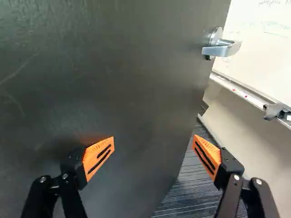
distance camera to the spot at (245,10) - 72.1 cm
viewer distance to the spot at (257,155) - 82.7 cm
distance camera to the spot at (239,7) - 75.8 cm
the spot at (189,205) or the spot at (244,149) nearer camera - the spot at (189,205)
camera range to the spot at (184,208) - 77.3 cm
the spot at (265,126) depth estimate - 77.2 cm
